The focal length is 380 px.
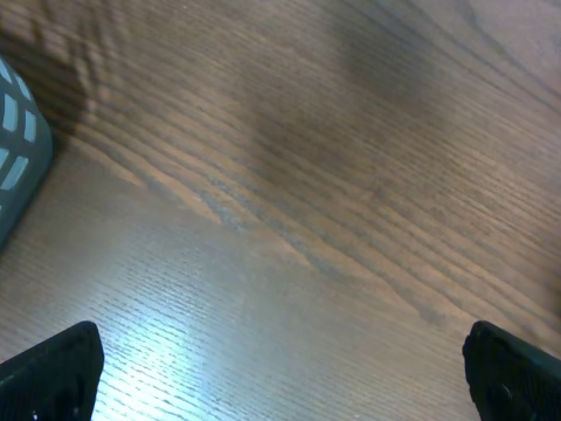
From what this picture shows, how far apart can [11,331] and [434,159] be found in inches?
12.94

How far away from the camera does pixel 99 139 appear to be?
27.2cm

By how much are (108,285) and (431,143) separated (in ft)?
0.858

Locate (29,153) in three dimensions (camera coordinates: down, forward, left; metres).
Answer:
(-0.033, 0.222, 0.148)

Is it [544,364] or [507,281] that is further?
[507,281]

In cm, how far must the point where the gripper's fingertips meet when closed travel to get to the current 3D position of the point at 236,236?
18.3

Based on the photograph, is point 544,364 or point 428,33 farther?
point 428,33

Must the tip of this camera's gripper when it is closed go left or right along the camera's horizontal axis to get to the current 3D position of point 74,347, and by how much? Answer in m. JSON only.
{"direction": "left", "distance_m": 0.044}

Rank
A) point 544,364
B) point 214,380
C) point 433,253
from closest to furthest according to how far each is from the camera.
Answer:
point 544,364 < point 214,380 < point 433,253

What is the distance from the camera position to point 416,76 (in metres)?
0.297

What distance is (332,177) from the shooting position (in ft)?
0.933

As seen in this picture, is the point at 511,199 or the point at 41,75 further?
the point at 511,199

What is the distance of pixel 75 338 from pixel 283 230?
0.202 metres

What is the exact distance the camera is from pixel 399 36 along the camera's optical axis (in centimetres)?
29.8

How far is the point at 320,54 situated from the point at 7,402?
28.5 centimetres

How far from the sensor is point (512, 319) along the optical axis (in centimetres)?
28.8

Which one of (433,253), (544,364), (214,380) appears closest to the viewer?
(544,364)

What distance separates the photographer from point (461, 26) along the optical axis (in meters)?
0.304

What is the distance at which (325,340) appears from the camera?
0.275 metres

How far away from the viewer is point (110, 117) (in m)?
0.274

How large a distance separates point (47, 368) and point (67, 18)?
28.9 cm

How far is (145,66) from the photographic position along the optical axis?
0.279 meters

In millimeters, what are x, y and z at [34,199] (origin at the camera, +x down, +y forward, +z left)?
(-8, 264, 173)

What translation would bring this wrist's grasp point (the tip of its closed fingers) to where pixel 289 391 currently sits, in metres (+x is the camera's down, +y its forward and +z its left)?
(0.095, 0.175, -0.007)

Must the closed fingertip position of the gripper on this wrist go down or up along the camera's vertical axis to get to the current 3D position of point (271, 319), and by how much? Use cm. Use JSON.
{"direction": "down", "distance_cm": 4.5}

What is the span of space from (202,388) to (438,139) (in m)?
0.254

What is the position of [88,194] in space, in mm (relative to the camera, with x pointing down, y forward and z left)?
(-11, 268, 136)
